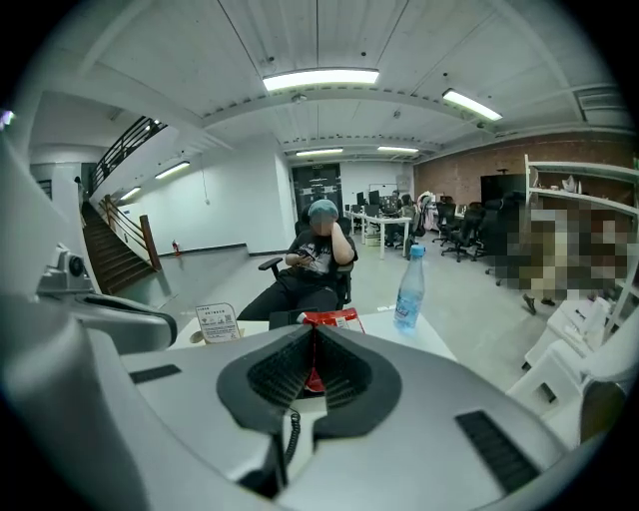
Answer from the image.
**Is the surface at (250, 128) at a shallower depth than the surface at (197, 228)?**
yes

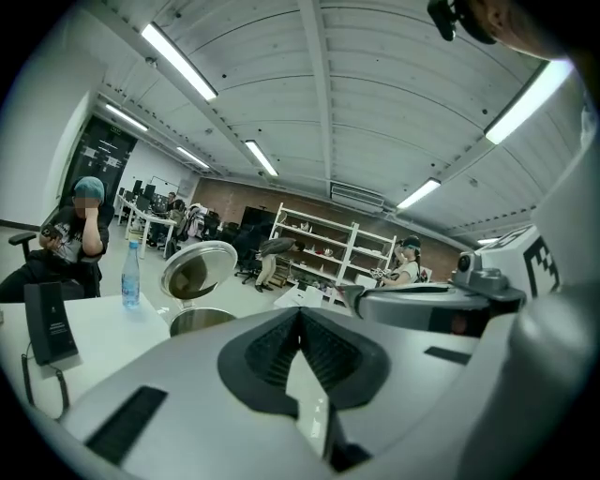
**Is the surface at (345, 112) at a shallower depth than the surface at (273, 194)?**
yes

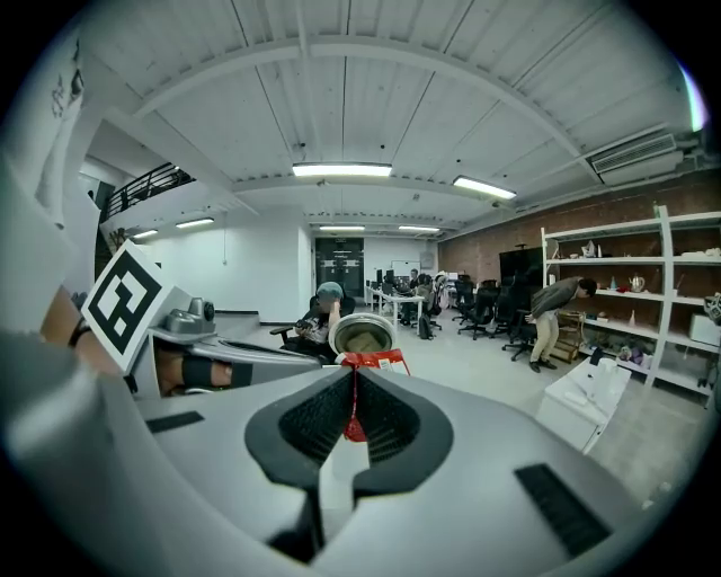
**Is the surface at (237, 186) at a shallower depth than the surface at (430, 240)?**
yes

